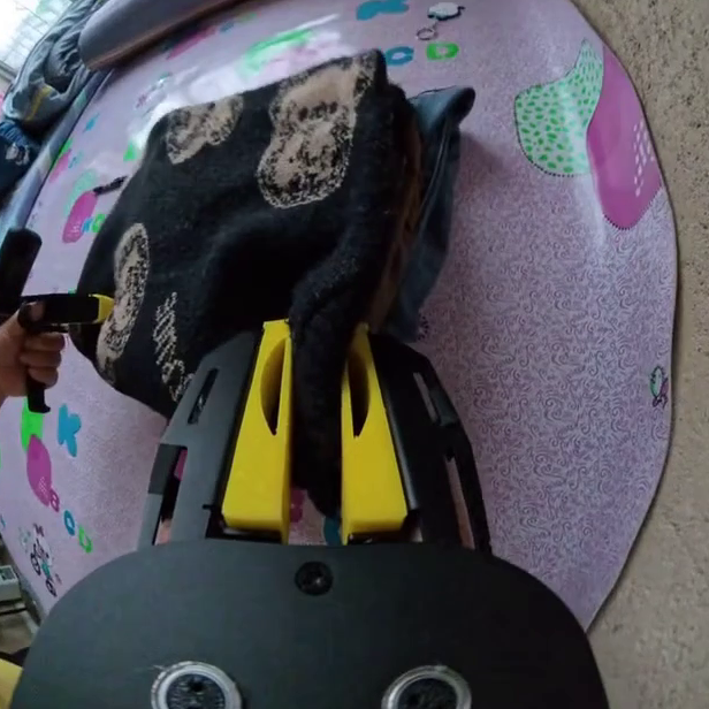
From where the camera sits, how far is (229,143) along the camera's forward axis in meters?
0.202

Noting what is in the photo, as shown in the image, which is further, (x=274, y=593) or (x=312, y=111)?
(x=312, y=111)

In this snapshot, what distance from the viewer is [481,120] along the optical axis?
0.262 metres

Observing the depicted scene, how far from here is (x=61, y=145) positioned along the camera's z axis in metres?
0.654

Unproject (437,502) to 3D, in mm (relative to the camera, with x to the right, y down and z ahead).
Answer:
(19, 32, 67)

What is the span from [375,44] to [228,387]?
0.498 metres

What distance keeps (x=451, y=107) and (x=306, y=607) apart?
0.319 m

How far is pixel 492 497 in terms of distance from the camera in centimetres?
21.8

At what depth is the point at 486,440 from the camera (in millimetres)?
228

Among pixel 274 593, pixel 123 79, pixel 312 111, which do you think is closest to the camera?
pixel 274 593

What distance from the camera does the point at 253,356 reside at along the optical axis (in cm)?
9.7

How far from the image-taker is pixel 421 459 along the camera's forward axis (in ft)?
0.244

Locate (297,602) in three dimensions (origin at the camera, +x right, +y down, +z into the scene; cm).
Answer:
(-0.8, 4.0, 4.3)

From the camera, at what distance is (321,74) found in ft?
0.566

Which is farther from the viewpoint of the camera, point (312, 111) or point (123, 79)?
point (123, 79)

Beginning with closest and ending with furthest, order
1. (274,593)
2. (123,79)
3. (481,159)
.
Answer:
(274,593) < (481,159) < (123,79)

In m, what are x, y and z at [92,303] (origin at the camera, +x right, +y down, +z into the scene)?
(-0.237, -0.043, 0.233)

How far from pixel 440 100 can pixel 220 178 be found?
7.66 inches

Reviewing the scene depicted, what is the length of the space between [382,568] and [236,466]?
3.9 centimetres

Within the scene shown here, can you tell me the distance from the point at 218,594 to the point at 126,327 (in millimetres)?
241

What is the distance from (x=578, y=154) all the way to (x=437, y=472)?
12.68 inches

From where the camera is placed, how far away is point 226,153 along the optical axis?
202mm

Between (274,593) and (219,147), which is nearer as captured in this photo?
(274,593)
